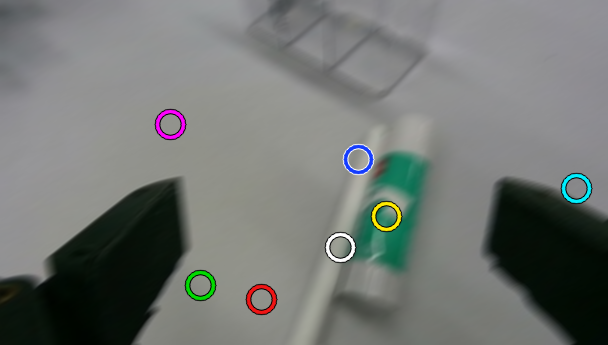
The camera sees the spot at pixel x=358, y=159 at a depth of 19.0 cm.
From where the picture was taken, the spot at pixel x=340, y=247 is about 16.4 cm away.
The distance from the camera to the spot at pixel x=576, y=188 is 17.5 cm.
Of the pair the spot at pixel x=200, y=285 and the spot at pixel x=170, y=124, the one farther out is the spot at pixel x=170, y=124.
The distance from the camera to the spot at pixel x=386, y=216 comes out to 15.0 cm.
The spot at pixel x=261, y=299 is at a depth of 16.0 cm.
